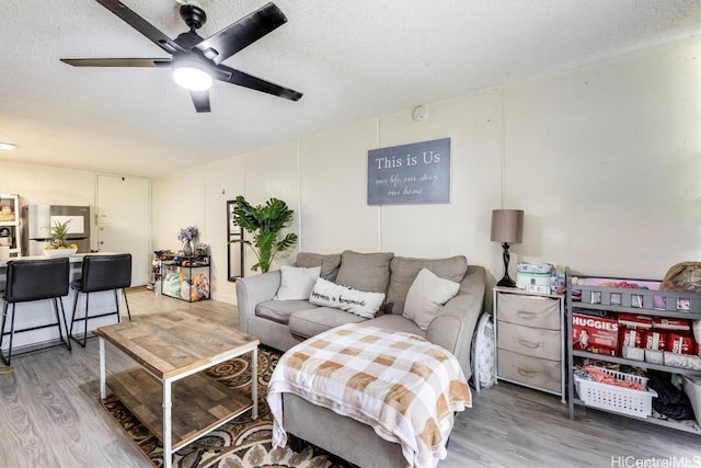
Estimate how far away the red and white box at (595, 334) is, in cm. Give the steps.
Edges: (571, 334), (618, 334)
True size ≈ 30.2 cm
Apparent size = 618 − 571 = 47 px
Focal length ≈ 300 px
Distance from the camera = focal length × true size ÷ apparent size = 300 × 30.2 ÷ 47 = 192.8 cm
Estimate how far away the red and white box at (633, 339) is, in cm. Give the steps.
Edges: (619, 338), (647, 338)
True size ≈ 17.2 cm
Apparent size = 647 − 619 = 28 px
Distance from the camera = focal length × true size ÷ apparent size = 300 × 17.2 ÷ 28 = 184.3 cm
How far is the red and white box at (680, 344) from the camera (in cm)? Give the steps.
Edges: (666, 341), (696, 345)
True size ≈ 17.3 cm
Apparent size = √((696 − 666)² + (345 − 341)²) = 30 px
Distance from the camera = focal length × true size ÷ apparent size = 300 × 17.3 ÷ 30 = 173.0 cm
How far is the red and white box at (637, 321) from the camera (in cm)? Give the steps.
Edges: (617, 319), (652, 323)
True size ≈ 21.8 cm
Apparent size = √((652 − 617)² + (323 − 319)²) = 35 px
Distance from the camera = focal length × true size ÷ apparent size = 300 × 21.8 ÷ 35 = 186.9 cm
